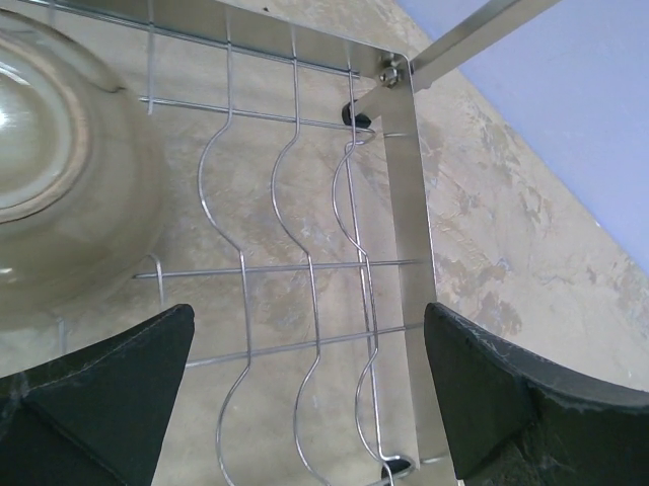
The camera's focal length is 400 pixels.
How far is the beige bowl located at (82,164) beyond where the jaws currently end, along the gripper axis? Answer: about 1 centimeter
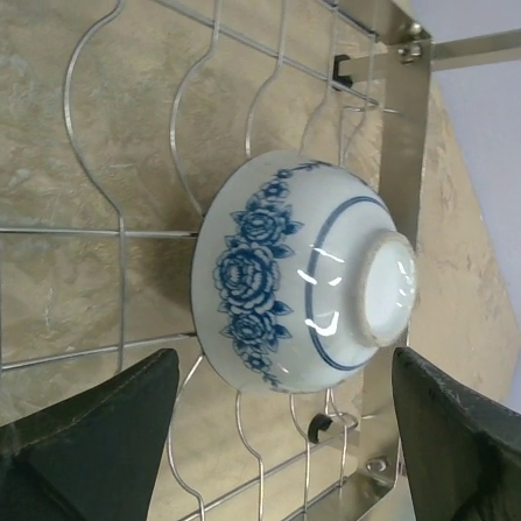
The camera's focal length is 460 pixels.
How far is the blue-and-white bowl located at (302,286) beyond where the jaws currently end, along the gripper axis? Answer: about 3 centimeters
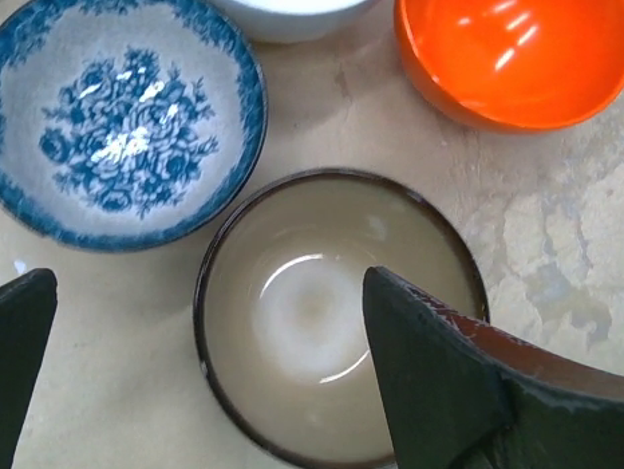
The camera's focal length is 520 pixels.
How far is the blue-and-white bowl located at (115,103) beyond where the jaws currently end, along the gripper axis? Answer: about 12 centimeters
